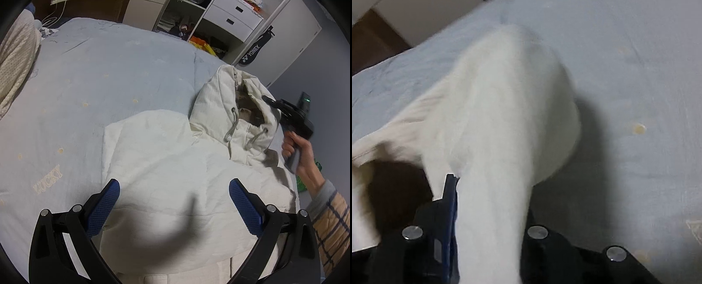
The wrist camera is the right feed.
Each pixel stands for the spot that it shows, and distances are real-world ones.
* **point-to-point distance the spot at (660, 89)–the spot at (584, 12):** 0.202 meters
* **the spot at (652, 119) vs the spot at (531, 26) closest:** the spot at (652, 119)
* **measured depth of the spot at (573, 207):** 0.220 meters
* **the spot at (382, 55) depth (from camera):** 0.832 meters
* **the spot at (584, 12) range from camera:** 0.363 meters
